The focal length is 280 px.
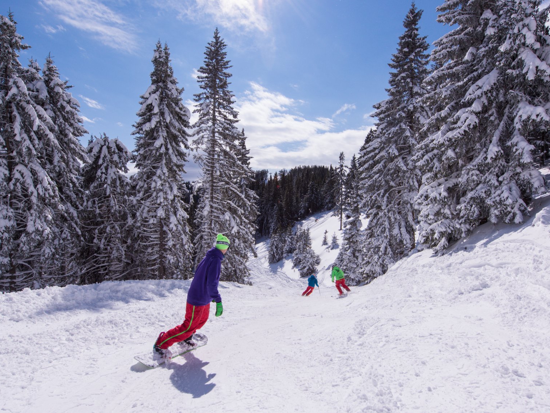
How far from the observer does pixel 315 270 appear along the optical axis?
4823cm

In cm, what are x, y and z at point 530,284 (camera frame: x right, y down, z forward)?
(529, 162, 571)

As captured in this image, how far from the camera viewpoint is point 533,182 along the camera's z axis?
29.2 feet

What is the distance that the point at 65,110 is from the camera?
58.3 feet

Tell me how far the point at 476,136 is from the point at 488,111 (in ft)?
3.30

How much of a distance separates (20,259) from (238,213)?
12380mm

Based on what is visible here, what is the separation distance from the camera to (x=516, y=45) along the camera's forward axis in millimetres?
9286

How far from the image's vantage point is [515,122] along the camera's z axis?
370 inches

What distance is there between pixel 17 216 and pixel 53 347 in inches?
478

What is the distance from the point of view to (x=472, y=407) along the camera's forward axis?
2.91 meters

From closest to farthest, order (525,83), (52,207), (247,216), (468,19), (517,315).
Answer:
(517,315) → (525,83) → (468,19) → (52,207) → (247,216)

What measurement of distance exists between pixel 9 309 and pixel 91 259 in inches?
462

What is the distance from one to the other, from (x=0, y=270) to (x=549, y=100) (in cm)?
2359

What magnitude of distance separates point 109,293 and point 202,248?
9183 millimetres

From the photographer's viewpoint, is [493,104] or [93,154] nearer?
[493,104]

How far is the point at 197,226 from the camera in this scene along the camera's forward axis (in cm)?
2890

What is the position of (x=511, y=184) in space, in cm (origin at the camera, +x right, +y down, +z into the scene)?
(804, -74, 939)

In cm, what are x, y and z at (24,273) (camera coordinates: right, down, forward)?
(-1242, 331, 1410)

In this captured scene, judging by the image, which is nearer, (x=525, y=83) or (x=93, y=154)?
(x=525, y=83)

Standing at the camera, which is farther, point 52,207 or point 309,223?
point 309,223

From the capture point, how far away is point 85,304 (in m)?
8.29

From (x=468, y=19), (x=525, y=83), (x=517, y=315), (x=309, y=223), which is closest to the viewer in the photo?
(x=517, y=315)

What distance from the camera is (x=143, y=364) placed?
464cm
